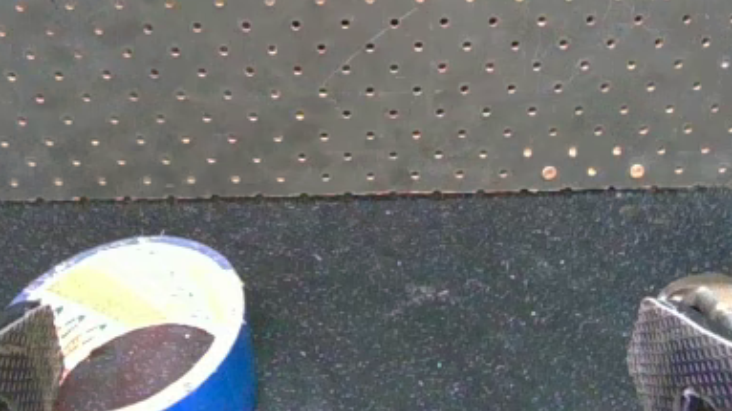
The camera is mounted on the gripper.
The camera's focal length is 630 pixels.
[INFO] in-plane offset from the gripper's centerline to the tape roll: 0.08 metres to the left, 0.14 metres down
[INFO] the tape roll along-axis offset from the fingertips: 0.13 metres
